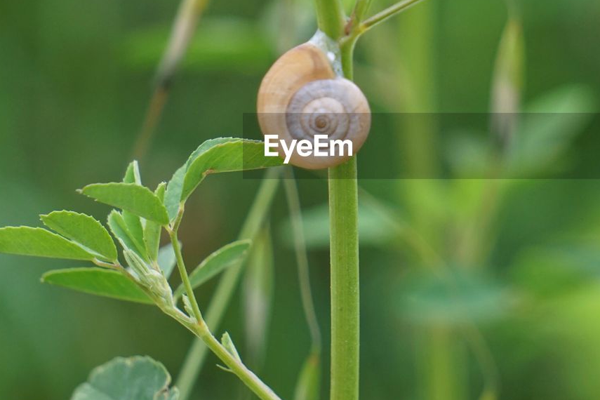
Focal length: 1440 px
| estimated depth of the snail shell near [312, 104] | 15 centimetres |
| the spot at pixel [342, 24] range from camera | 14 centimetres |
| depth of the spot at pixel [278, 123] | 15 centimetres |
